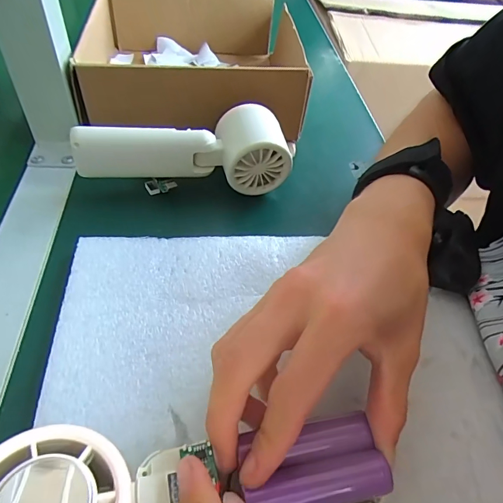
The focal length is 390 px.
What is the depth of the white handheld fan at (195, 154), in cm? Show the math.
Endpoints: (77, 173), (288, 144)
Physical size: about 17.2 cm
Apparent size = sqrt((288 - 77)^2 + (173 - 144)^2) = 213 px
Distance = focal length * physical size / apparent size = 390 * 17.2 / 213 = 31.5 cm
